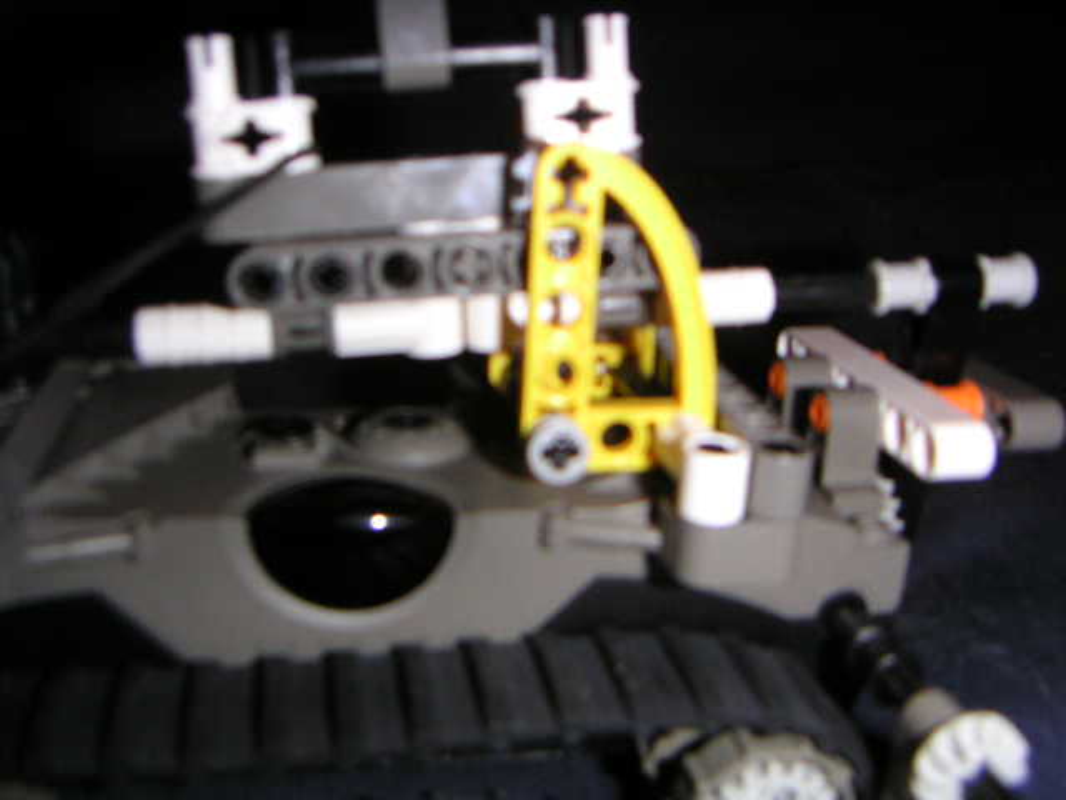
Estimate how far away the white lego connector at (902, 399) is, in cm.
17.0
